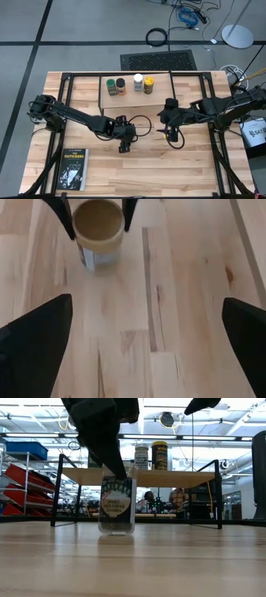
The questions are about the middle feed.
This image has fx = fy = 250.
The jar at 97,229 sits 18.1 centimetres from the gripper's fingertips.
